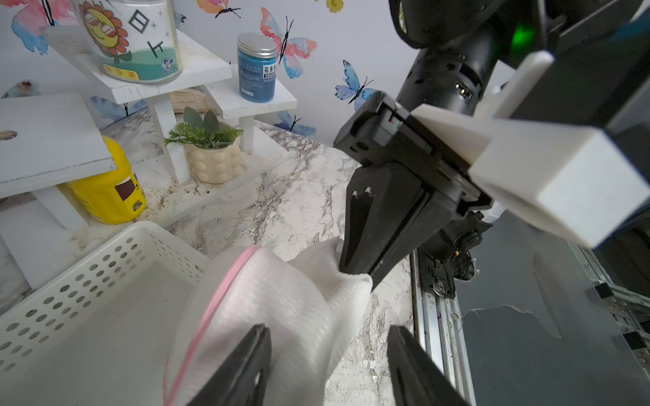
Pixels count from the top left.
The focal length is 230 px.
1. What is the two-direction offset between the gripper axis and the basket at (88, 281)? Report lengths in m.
Left: 0.290 m, down: 0.112 m.
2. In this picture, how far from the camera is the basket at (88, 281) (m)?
0.276 m.
